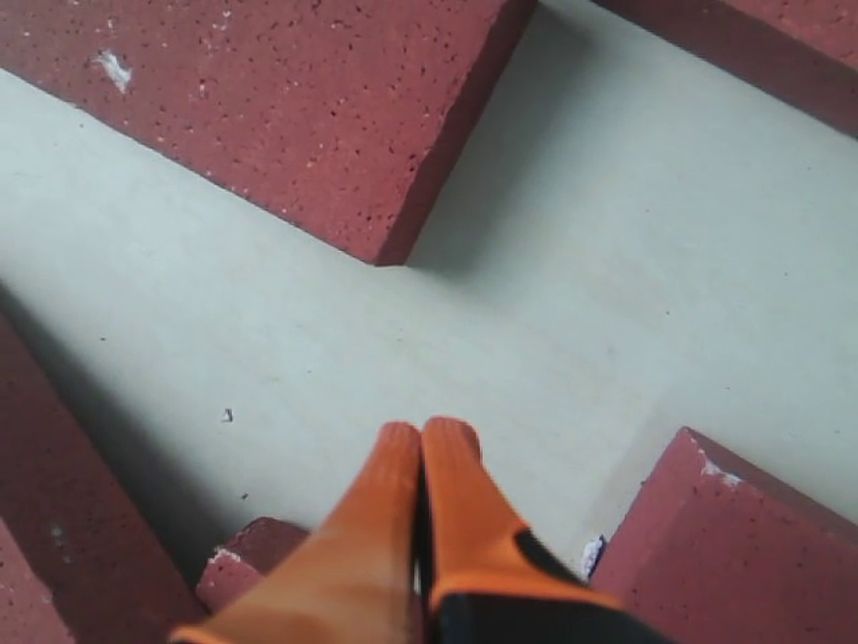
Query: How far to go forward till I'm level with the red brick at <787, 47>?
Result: roughly 11.5 cm
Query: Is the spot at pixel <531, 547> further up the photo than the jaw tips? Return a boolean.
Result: false
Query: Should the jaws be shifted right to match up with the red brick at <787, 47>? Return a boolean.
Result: true
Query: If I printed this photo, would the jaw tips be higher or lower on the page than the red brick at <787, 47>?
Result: lower
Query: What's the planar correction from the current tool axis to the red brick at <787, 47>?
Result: 11.2 cm right; 7.1 cm up
